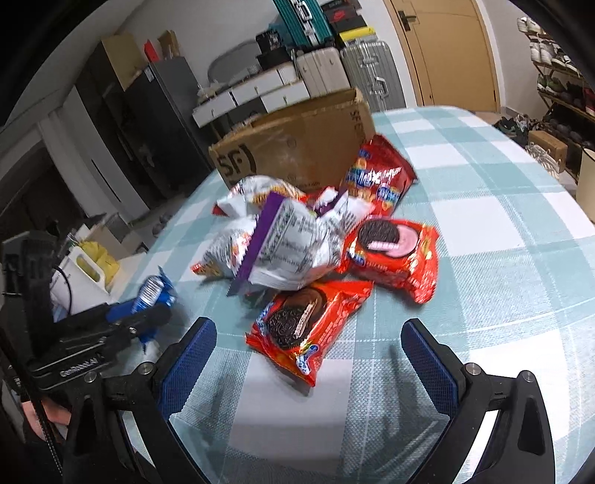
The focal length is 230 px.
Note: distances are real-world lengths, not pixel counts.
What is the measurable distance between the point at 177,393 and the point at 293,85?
6.293 ft

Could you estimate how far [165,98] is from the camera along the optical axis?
1.458 metres

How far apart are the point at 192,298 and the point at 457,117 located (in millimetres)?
592

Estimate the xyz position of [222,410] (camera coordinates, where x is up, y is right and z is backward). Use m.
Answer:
(-0.114, -0.064, -0.134)

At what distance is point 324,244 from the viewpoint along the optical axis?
138 mm

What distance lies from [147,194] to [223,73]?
194.8cm

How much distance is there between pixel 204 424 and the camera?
0.419 feet

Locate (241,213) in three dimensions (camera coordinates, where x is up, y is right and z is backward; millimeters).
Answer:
(47, -71, -235)

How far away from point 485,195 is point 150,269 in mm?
514

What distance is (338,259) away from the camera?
0.153m

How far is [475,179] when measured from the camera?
0.667ft

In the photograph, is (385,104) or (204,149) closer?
(385,104)

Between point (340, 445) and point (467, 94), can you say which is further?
point (467, 94)

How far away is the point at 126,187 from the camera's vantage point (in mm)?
2426

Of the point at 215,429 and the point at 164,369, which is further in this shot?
the point at 215,429

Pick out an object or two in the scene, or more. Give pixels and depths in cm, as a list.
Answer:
- red cookie pack (308, 323): 13.2 cm
- blue packet (154, 294): 17.0 cm

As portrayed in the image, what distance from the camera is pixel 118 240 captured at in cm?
139.6

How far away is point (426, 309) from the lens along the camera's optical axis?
0.452 ft
